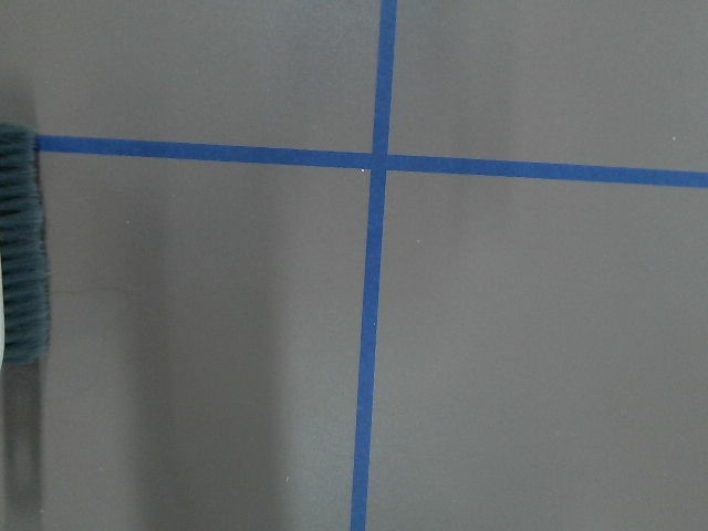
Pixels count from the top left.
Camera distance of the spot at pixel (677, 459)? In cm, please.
33.5 centimetres
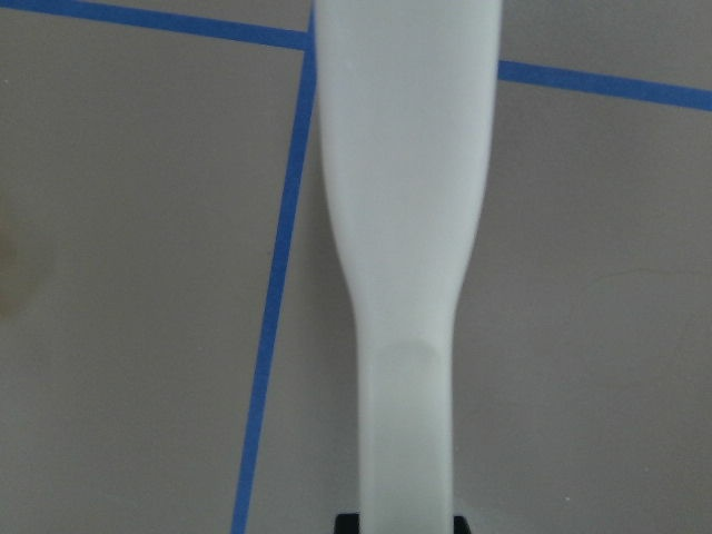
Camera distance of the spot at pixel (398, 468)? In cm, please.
13.6 centimetres
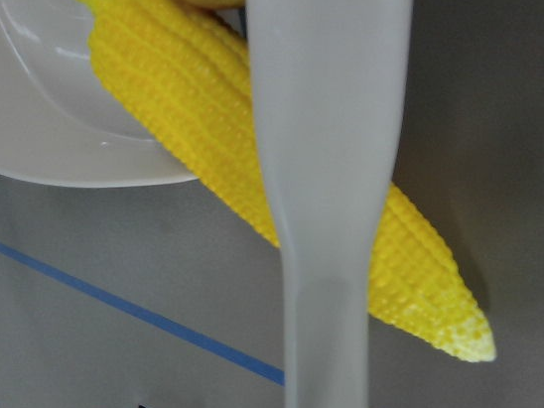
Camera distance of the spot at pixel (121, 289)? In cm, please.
30.4 centimetres
